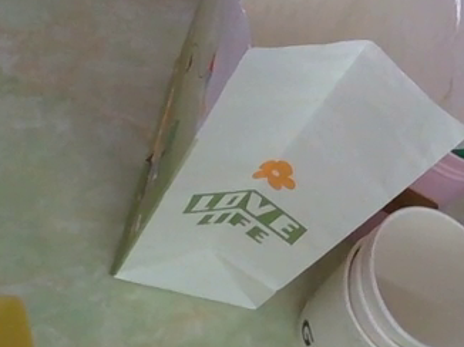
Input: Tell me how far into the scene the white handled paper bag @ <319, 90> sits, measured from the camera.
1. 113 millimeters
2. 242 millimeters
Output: 2.
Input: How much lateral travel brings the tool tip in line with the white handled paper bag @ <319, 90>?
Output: 5 millimeters right
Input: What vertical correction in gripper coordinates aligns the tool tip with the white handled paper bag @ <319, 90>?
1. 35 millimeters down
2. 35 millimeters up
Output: 1.
